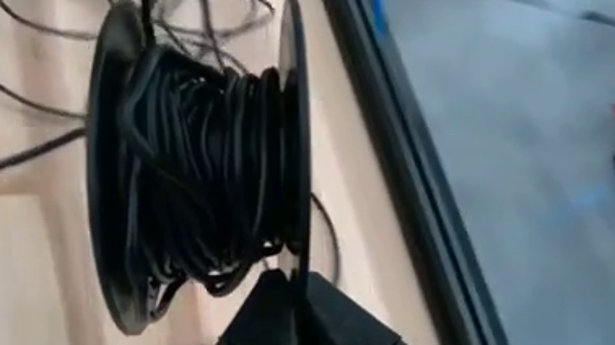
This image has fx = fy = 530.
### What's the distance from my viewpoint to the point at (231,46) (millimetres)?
309 mm

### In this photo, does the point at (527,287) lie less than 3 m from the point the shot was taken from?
yes

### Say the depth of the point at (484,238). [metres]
1.726 m

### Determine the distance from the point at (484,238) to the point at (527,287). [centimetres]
21.8 cm

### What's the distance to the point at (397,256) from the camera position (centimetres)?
31.3 cm

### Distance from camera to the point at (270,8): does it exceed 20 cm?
yes

